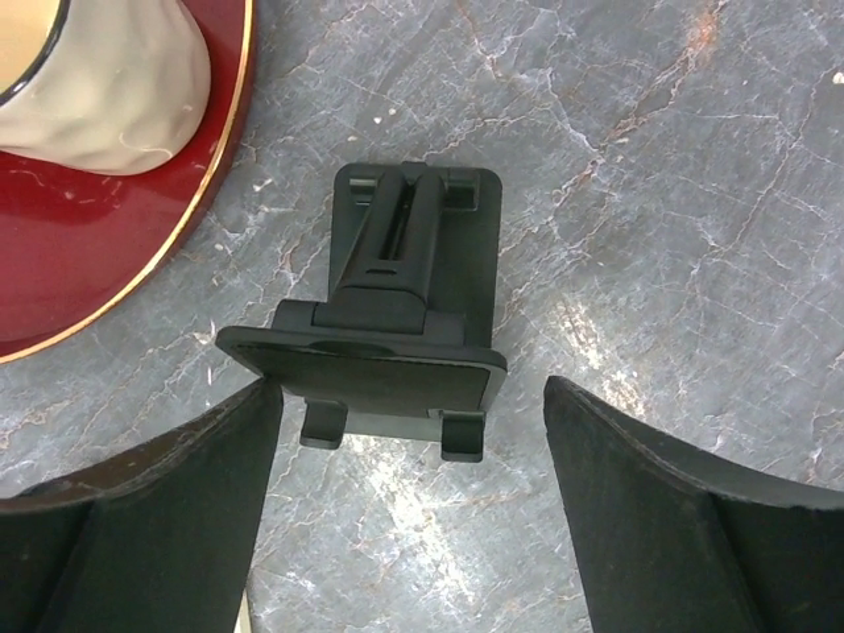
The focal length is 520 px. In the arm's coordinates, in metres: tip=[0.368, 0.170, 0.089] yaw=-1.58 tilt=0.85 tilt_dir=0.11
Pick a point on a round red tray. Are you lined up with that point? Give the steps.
Round red tray: pixel (83, 236)
Where the gripper would land if lowered straight down: (413, 389)
Offset right in the image ≈ -0.160 m
Offset up in the image ≈ 0.057 m
Image right, in the arm's axes = (cos(yaw), sin(yaw)) = (cos(-1.58), sin(-1.58)) = (-0.009, -1.000)
Image up, in the arm's axes = (-sin(yaw), cos(yaw)) = (1.000, -0.009)
Move = offset right · image right + offset up · image up = -0.160 · (-0.009, -1.000) + 0.057 · (1.000, -0.009) = (0.058, 0.159) m
Goal = tip + move = (0.368, 0.170) + (0.058, 0.159) = (0.426, 0.329) m
Length of the move = √(0.058² + 0.159²) = 0.169 m
Lined up (within 0.02 m)? 0.169 ≥ 0.02, so no
